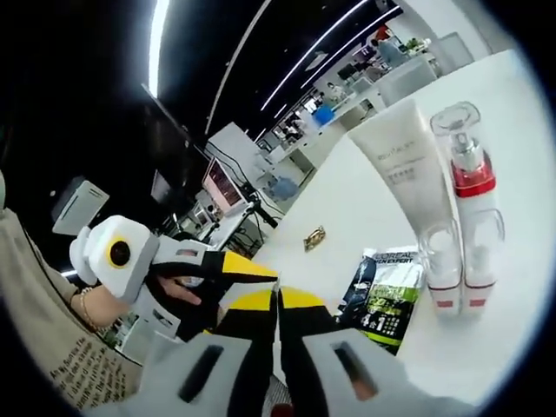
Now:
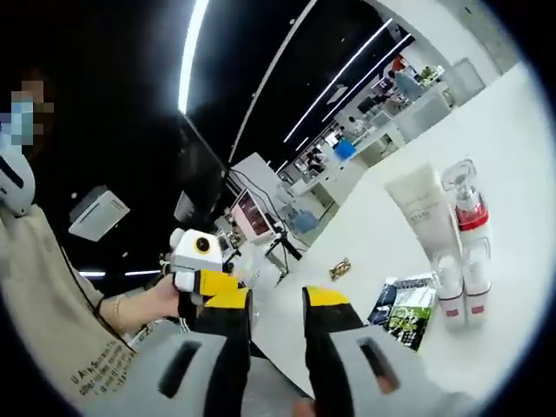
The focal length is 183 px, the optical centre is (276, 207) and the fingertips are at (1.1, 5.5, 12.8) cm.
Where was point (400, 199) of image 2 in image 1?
[374, 150]
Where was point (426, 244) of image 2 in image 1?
[410, 214]
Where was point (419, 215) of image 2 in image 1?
[399, 173]
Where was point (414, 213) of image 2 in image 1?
[394, 170]
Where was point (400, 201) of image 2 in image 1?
[373, 154]
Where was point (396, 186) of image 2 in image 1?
[368, 132]
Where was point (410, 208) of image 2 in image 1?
[387, 164]
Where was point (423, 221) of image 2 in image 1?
[406, 180]
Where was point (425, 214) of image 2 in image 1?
[408, 171]
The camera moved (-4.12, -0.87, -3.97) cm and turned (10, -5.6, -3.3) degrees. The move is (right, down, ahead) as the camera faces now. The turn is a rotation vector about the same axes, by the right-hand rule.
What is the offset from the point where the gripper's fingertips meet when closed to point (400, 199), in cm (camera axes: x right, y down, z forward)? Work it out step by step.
In image 1: (374, 150)
Lens distortion: too large to triangulate
Depth by eye ≈ 15.2 cm
Right of the camera ≈ 12.4 cm
Down from the camera ≈ -0.8 cm
From the fingertips = (right, down, depth) - fingertips = (12.4, -0.8, 15.2) - (1.1, 5.5, 12.8) = (11.3, -6.3, 2.4) cm
Between the fingers? no
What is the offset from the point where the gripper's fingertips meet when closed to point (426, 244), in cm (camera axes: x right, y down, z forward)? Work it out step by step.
In image 1: (410, 214)
Lens distortion: too large to triangulate
Depth by eye ≈ 14.6 cm
Right of the camera ≈ 16.2 cm
Down from the camera ≈ 4.0 cm
From the fingertips = (right, down, depth) - fingertips = (16.2, 4.0, 14.6) - (1.1, 5.5, 12.8) = (15.1, -1.5, 1.8) cm
Between the fingers? no
